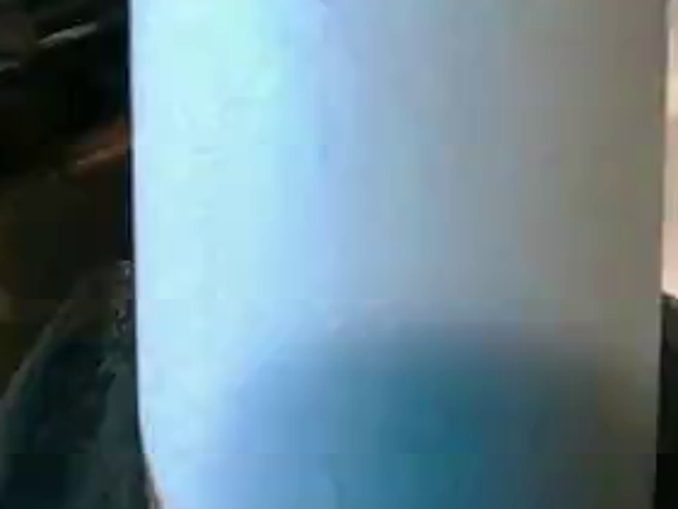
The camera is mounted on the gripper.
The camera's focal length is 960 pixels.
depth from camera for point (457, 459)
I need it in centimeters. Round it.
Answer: The depth is 7 centimeters.
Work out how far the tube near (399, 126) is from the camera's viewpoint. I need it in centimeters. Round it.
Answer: I'd say 6 centimeters.
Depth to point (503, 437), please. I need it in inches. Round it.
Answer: Around 3 inches.
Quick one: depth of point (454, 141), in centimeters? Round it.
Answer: Maybe 6 centimeters.
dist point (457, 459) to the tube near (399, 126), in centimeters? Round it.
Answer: Roughly 2 centimeters in a straight line.
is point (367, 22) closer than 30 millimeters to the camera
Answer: no
